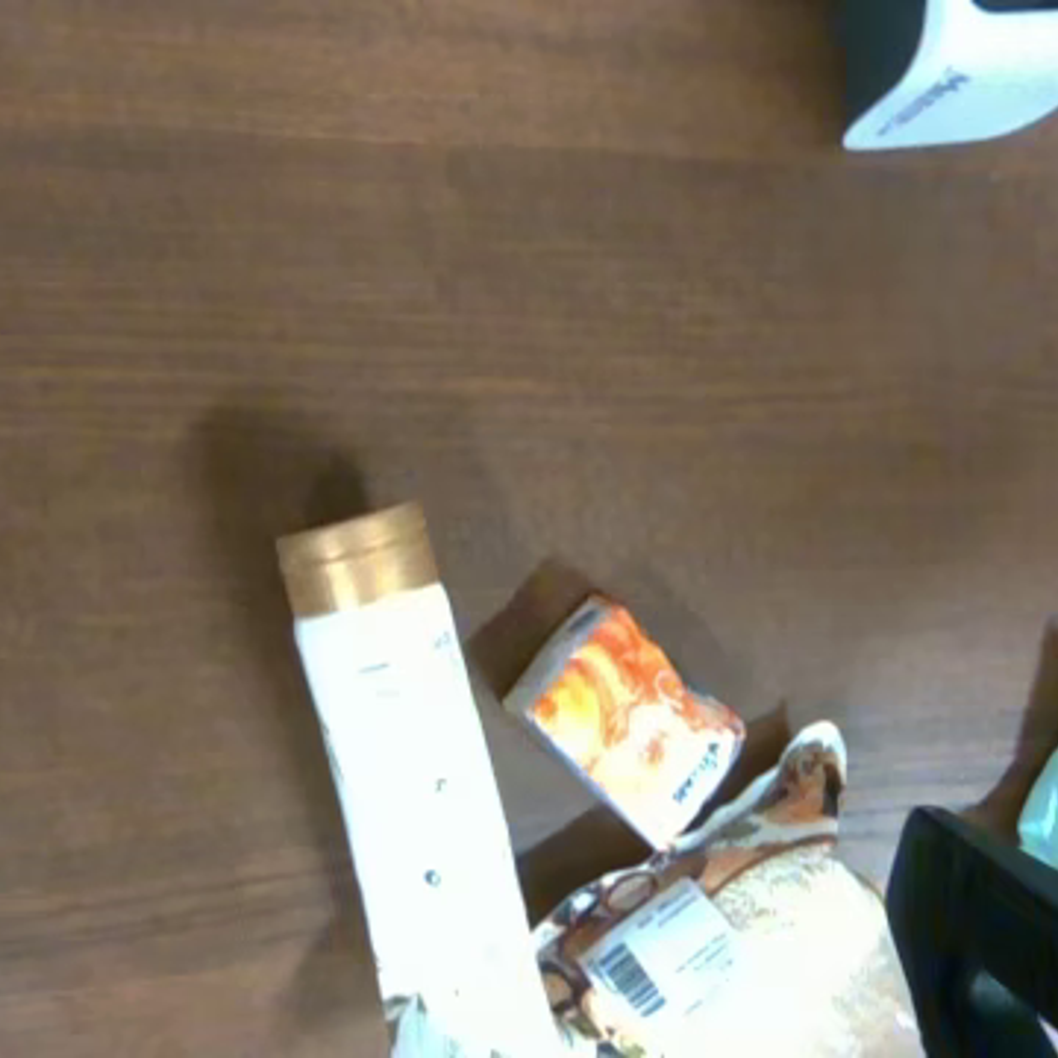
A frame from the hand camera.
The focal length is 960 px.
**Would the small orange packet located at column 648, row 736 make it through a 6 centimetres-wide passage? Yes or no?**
Yes.

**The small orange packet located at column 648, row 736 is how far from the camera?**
33 centimetres.

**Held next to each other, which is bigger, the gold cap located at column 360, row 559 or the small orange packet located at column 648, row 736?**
The small orange packet.

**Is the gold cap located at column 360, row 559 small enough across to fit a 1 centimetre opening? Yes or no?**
No.

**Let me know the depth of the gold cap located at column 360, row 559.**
28 centimetres.

